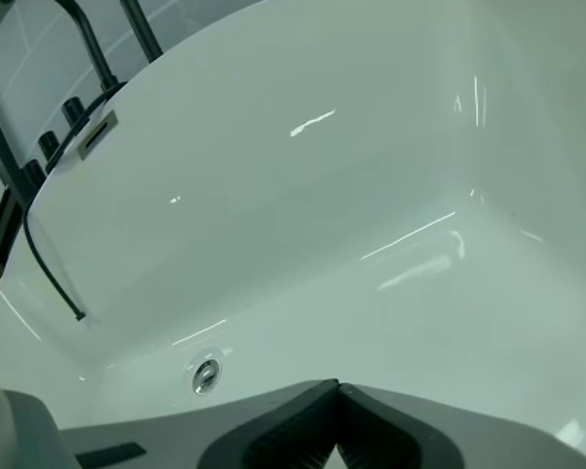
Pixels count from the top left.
Query: How far into the scene is the spot at (170, 209), counting from the camera? (Unit: meters)
Result: 0.355 meters
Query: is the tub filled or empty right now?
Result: The tub looks empty.
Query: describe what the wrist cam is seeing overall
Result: The camera looks down into a glossy white bathtub with a round metal drain at the bottom. Dark tap fittings and a thin dark hose are at the upper left, with a tiled surface behind them. The gripper's dark jaws show along the bottom edge.
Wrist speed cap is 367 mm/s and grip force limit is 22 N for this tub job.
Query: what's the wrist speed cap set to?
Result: The wrist speed cap is 367 mm/s.
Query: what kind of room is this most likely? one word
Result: Bathroom
